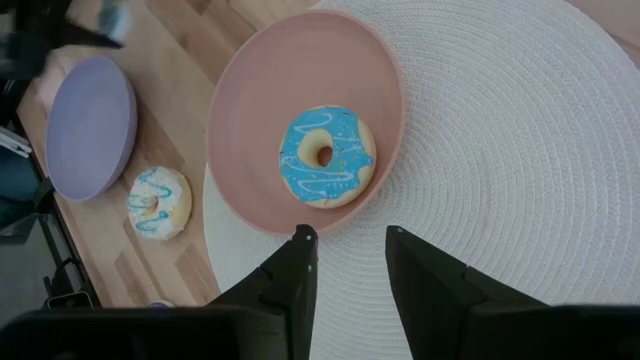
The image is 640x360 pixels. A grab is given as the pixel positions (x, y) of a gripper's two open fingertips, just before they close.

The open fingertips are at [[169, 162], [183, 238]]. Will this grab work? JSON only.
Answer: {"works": true}

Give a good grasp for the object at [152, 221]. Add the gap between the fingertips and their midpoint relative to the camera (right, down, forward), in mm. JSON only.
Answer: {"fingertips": [[164, 243], [171, 164]], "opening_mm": 90, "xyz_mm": [-173, 24, 367]}

